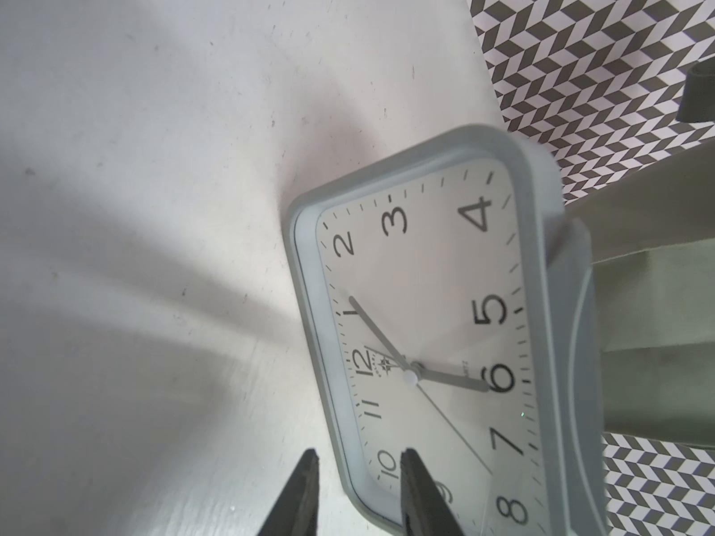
Operator: What advance is still needed to bring the fingertips level with the grey-green canvas bag @ [672, 301]? Roughly is fine.
Robot: 17 cm
Operator: Give me the side offset to the grey-green canvas bag @ [672, 301], measured from the fingertips. Roughly is fine.
Robot: Right: 30 cm
